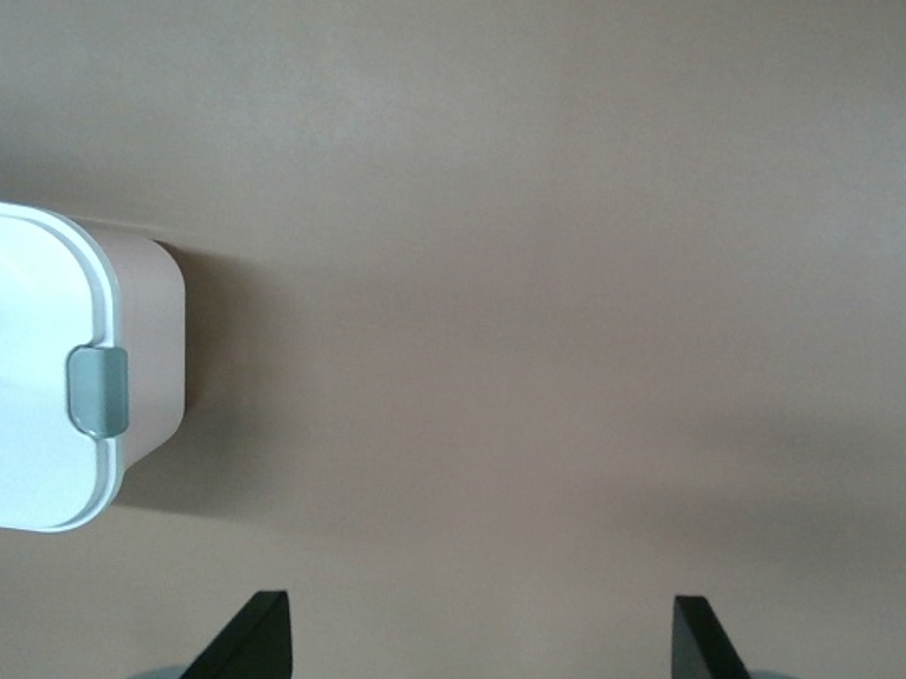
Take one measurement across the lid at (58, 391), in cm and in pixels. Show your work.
Real size ≈ 22.7 cm
Endpoints: (58, 217), (58, 530)
Size in pixels = 530 − 217 = 313 px
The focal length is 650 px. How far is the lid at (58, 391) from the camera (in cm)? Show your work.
Depth = focal length × real size ÷ size in pixels = 650 × 22.7 ÷ 313 = 47.1 cm
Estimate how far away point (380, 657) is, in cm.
66.5
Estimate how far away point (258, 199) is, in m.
0.57
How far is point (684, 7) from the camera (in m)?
0.52
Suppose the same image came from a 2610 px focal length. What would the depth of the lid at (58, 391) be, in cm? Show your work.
Depth = focal length × real size ÷ size in pixels = 2610 × 22.7 ÷ 313 = 189.3 cm
